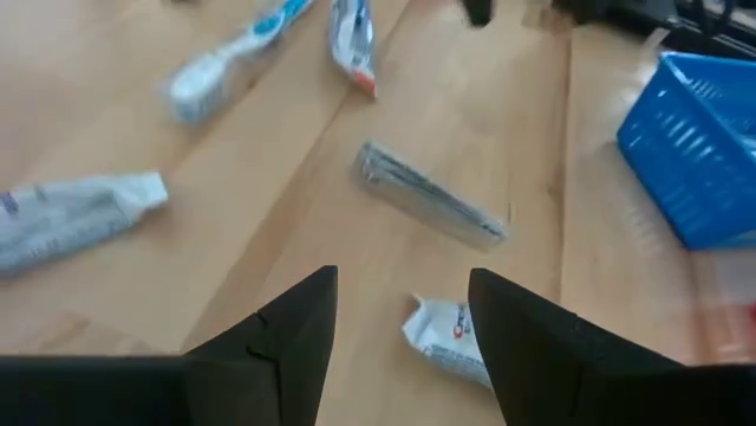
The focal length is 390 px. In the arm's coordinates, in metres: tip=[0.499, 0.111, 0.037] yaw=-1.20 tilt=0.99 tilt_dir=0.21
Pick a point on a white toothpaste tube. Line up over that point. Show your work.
White toothpaste tube: pixel (59, 214)
Spot straight below the gripper: (369, 338)
Gap right in the picture ~ -0.116 m
Gap up in the picture ~ 0.030 m
Picture right, in the arm's axes = (cos(yaw), sin(yaw)) = (cos(-1.20), sin(-1.20)) = (0.362, -0.932)
Picture up, in the arm's axes = (-sin(yaw), cos(yaw)) = (0.932, 0.362)
Move = gap right * picture right + gap up * picture up = -0.116 * (0.362, -0.932) + 0.030 * (0.932, 0.362) = (-0.014, 0.119) m
New position = tip + move = (0.499, 0.111) + (-0.014, 0.119) = (0.485, 0.230) m
Distance to move = sqrt((-0.014)**2 + 0.119**2) = 0.120 m
Already lined up (within 0.02 m)? 0.120 >= 0.02, so no
